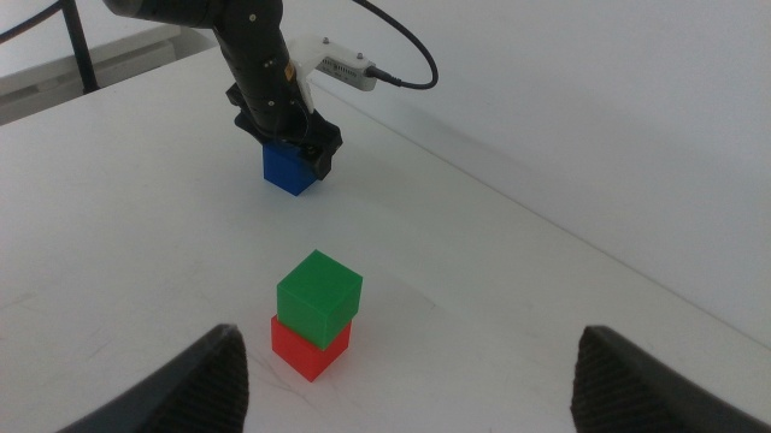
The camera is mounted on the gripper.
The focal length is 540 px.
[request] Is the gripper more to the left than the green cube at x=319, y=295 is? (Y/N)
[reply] N
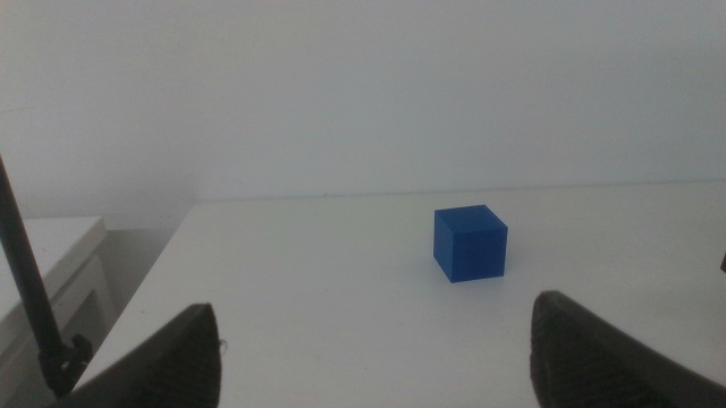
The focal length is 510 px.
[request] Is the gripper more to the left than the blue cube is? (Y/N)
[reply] Y
